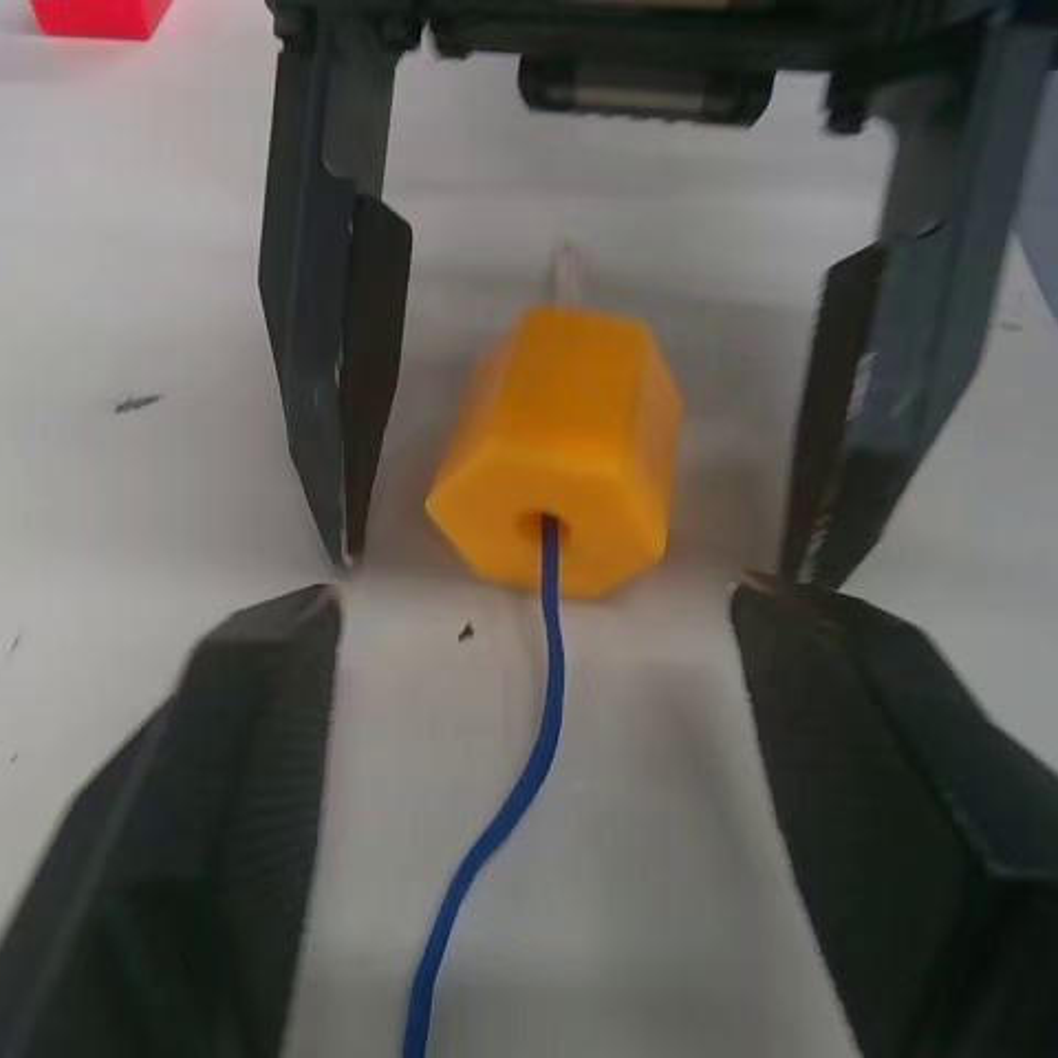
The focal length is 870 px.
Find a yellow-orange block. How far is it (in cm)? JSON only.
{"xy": [558, 452], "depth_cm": 10.2}
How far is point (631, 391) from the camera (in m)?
0.109
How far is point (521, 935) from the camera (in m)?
0.095
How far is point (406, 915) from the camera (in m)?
0.096
